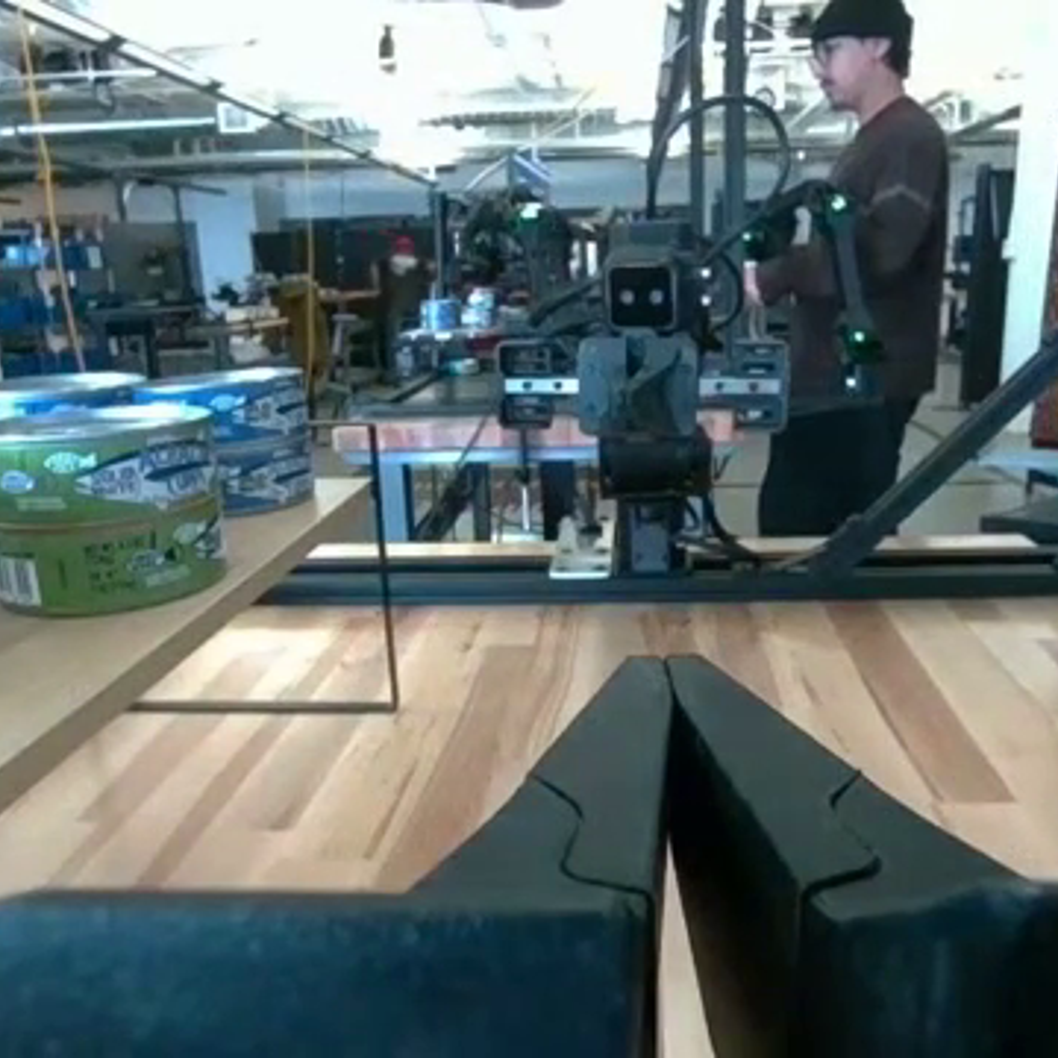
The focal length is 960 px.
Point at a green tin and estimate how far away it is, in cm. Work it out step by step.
Pixel: (80, 571)
Edges: (102, 524), (112, 611)
Apparent size = √((112 − 102)² + (611 − 524)²) = 88 px
Real size ≈ 3.2 cm
Distance = focal length × real size ÷ apparent size = 960 × 3.2 ÷ 88 = 34.9 cm
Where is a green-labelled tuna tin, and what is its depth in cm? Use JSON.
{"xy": [104, 465], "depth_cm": 32.5}
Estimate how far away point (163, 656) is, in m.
0.32
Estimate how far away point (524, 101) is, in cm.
412.2
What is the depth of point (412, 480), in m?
1.96
